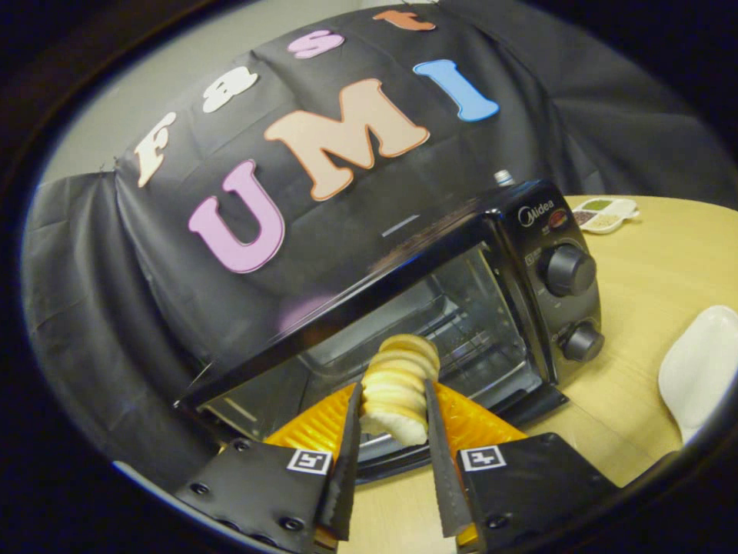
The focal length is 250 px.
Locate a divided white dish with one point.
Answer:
[606, 214]

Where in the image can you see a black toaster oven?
(450,308)

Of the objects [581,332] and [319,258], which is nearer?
[581,332]

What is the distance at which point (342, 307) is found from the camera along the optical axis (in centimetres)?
12.8

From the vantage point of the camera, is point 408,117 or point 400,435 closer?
point 400,435

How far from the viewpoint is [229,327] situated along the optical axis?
702 mm

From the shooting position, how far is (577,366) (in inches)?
6.14

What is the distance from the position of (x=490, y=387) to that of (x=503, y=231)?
0.524 ft

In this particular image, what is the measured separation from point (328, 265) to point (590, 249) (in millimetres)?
584

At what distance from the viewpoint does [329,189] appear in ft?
1.873

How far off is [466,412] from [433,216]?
0.559 m

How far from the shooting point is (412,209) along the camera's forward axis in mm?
580

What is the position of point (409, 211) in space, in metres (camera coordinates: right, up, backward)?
(0.094, 0.182, -0.582)

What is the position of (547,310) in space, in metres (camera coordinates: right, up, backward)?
(0.115, -0.024, -0.132)

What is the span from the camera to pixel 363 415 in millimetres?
104

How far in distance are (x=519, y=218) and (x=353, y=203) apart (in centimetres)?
50.7

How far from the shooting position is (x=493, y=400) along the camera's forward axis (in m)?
0.177

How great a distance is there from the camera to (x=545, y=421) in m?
0.148

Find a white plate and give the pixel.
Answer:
[705,370]

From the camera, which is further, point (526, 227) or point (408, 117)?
point (408, 117)
